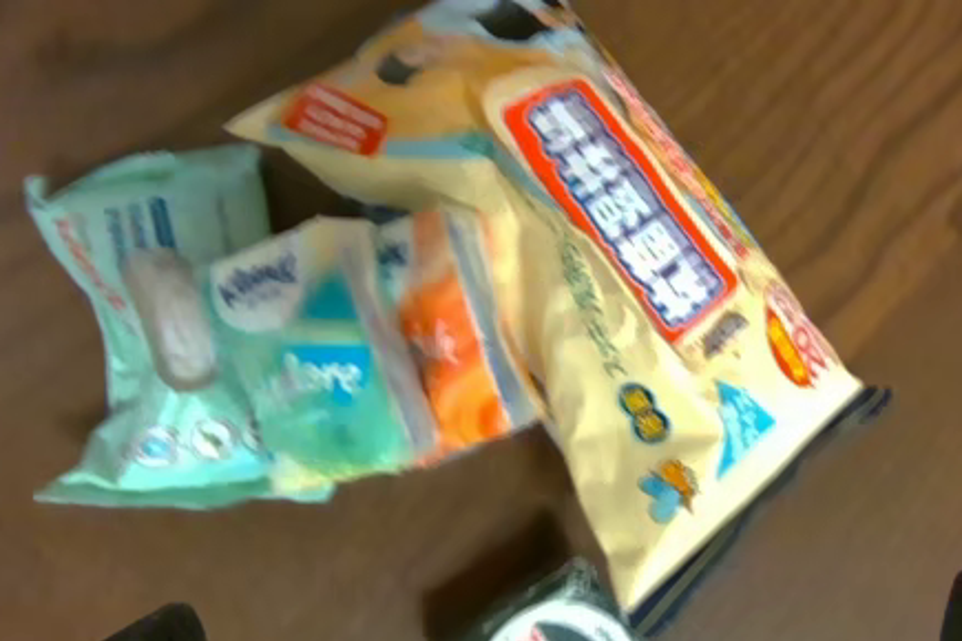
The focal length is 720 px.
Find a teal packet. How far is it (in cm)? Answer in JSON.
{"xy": [315, 352], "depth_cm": 20.5}
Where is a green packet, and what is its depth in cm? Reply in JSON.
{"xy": [162, 211], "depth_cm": 22.7}
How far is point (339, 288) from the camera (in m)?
0.204
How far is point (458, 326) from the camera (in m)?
0.221
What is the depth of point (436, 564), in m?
0.258
